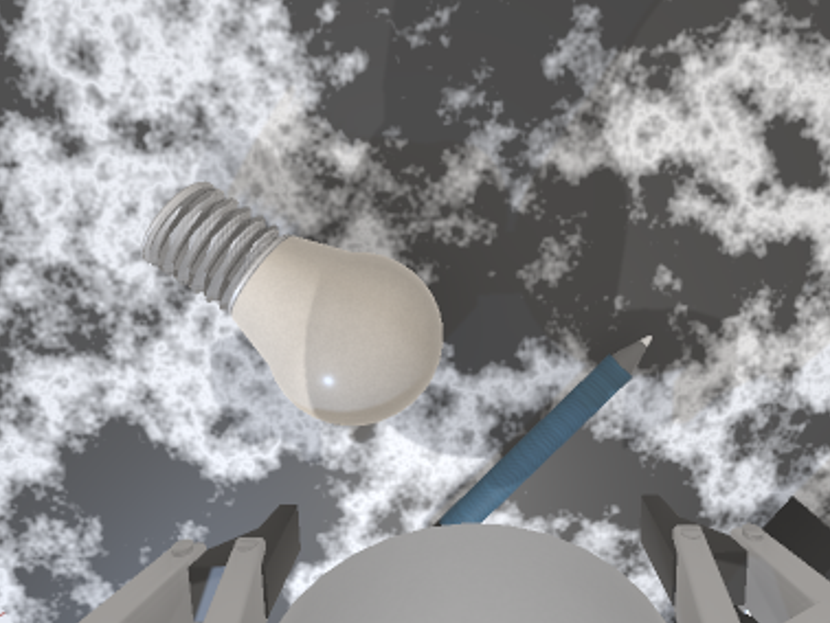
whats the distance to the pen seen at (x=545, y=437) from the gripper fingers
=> 33 millimetres
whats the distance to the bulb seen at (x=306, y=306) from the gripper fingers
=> 77 millimetres
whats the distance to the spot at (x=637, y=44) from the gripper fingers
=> 145 millimetres
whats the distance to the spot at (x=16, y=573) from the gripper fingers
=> 150 millimetres
